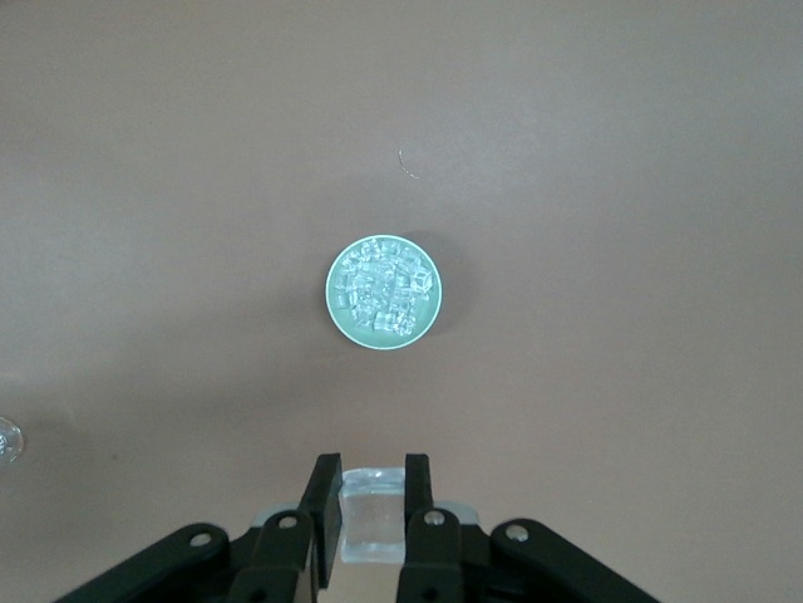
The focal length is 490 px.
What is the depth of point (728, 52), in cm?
56.0
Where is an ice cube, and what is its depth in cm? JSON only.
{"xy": [372, 511], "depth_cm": 15.9}
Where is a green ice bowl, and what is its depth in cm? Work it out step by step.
Pixel: (335, 290)
Edge pixels: (325, 292), (443, 292)
Span in the image = 443 - 325 = 118 px
Actual span ≈ 13.7 cm
Distance from the camera = focal length × actual span / span in the image = 490 × 13.7 / 118 = 56.9 cm
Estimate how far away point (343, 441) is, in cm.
65.0
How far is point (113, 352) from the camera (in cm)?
63.0
